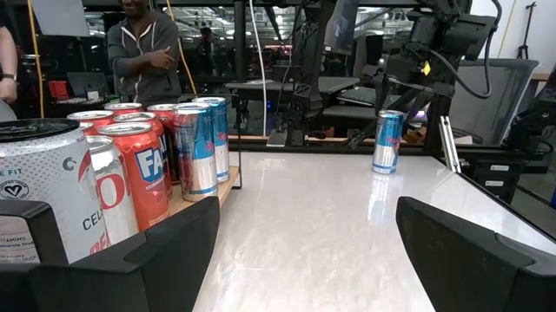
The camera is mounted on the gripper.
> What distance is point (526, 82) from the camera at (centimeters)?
Roughly 101.4 centimeters from the viewpoint.
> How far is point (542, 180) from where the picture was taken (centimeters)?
Around 256.8 centimeters.
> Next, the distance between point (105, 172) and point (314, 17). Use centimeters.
It comes to 57.3 centimeters.
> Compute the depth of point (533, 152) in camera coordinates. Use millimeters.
Close to 716 millimeters.
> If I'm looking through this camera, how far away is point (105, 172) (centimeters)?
Maybe 23.4 centimeters.
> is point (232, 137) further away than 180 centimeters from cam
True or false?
False
